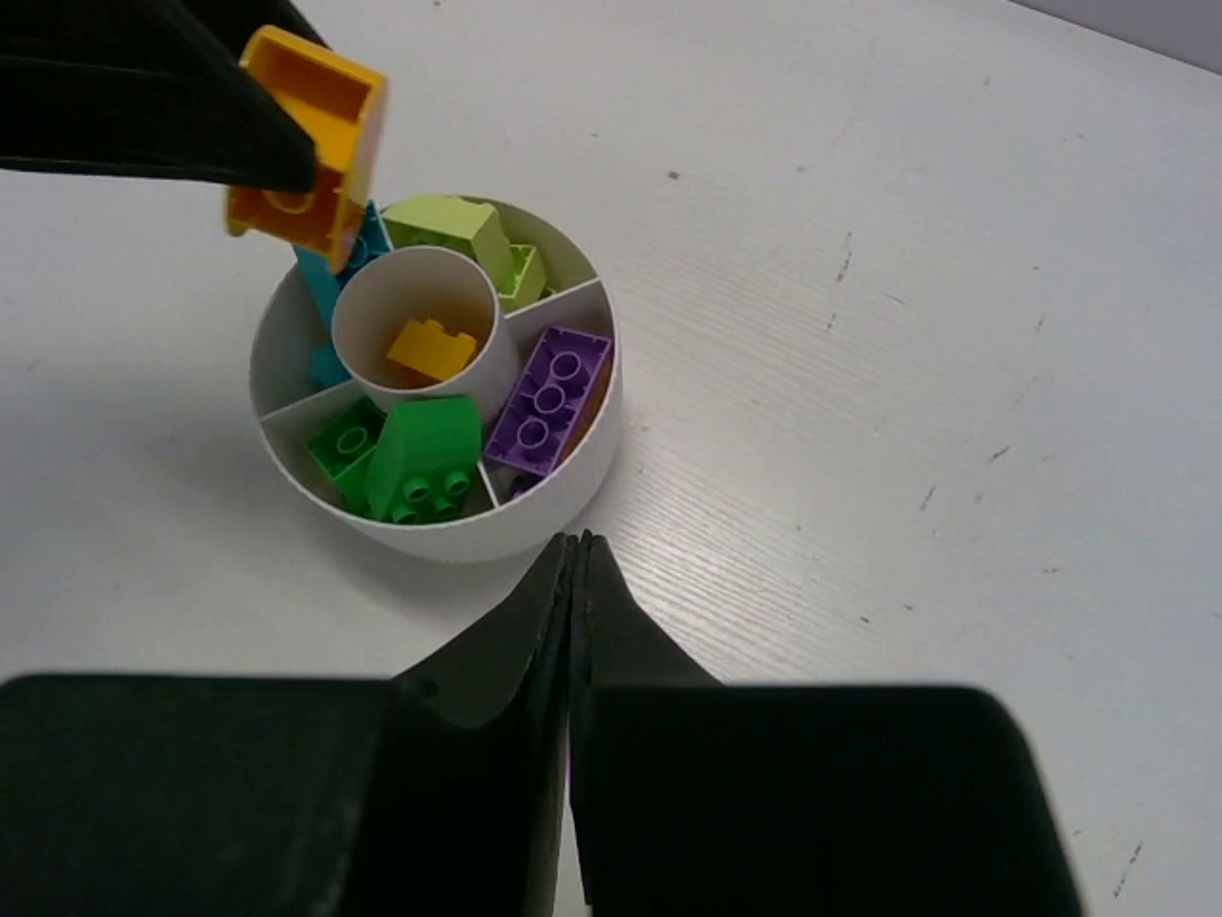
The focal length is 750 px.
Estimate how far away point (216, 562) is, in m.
0.369
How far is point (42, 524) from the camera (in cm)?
38.0
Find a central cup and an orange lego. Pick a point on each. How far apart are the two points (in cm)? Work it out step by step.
Central cup: at (422, 281), depth ~ 29.4 cm
Orange lego: at (426, 348), depth ~ 29.8 cm
Offset across the image ~ 2.6 cm
Depth offset = 29.8 - 29.4 = 0.4 cm
Straight-line distance = sqrt(offset across the image**2 + depth offset**2) = sqrt(2.6**2 + 0.4**2) = 2.6 cm
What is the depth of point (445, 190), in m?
0.436
